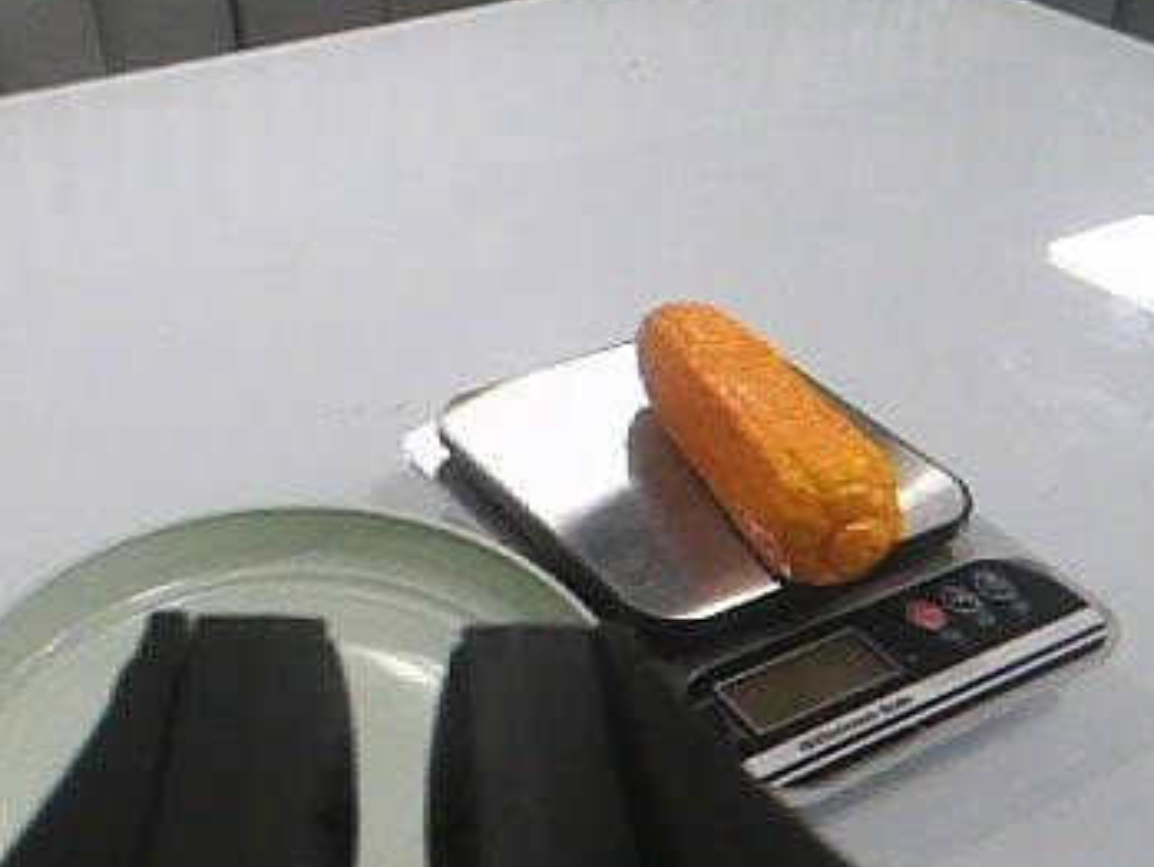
How far off is the scale near 828,683 from whoever took this picture? Answer: 47.3 centimetres.
Does a 3 centimetres opening suffice to grasp the corn near 805,484 across its width? Answer: No.
Please report the distance between the lens and the corn near 805,484. Answer: 47.1 centimetres.
What's the length of the vector from the corn near 805,484 to the scale near 828,683? Answer: 5.8 centimetres.
